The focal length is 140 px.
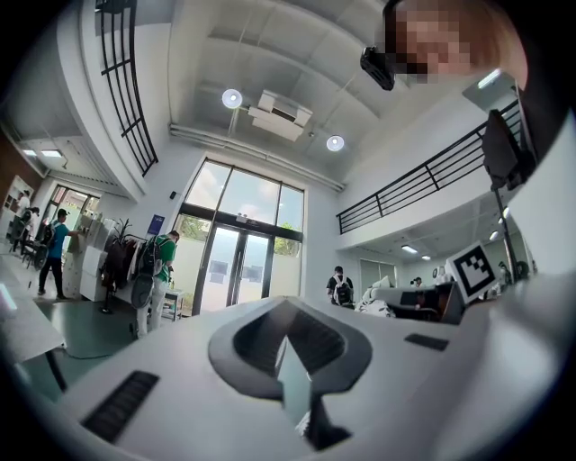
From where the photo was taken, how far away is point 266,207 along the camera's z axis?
12.790 feet

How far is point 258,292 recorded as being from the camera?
3.061m

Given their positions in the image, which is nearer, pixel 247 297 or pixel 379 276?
pixel 247 297

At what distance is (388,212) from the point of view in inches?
117.25

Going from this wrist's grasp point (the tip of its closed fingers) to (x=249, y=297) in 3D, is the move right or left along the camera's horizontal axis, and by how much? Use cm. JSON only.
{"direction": "left", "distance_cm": 85.9}

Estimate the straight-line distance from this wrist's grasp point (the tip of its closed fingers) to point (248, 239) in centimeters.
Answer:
341.9

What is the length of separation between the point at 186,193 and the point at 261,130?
3.024 meters

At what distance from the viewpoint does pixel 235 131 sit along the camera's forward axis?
372.9 cm

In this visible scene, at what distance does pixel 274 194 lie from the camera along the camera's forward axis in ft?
13.632

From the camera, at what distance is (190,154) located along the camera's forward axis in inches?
119.29

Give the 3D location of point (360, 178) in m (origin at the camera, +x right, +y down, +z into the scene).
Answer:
(2.429, -1.705, 3.969)

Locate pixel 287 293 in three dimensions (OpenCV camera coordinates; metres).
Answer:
(0.034, 1.609, 3.316)

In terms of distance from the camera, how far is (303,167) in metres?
4.049

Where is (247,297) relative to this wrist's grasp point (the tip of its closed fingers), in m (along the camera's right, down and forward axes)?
(-0.918, 1.505, 2.801)

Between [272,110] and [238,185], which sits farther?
[238,185]

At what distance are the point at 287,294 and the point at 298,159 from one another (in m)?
4.333

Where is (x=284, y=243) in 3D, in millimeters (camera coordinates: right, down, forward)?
(-39, 358, 3755)

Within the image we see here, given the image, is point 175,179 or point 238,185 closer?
point 175,179

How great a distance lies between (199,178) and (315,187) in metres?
3.680

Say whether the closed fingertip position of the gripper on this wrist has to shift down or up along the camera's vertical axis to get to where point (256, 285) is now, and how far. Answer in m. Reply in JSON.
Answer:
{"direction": "down", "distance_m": 1.272}

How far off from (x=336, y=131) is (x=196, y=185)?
14.884ft

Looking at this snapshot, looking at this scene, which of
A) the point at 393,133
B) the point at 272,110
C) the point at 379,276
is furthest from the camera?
the point at 379,276

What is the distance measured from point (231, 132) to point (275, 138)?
148.8cm

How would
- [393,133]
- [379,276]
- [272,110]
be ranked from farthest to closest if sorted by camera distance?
[379,276]
[393,133]
[272,110]

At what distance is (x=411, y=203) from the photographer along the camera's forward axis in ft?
7.571

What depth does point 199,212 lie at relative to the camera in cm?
301.3

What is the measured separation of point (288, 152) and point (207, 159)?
2686mm
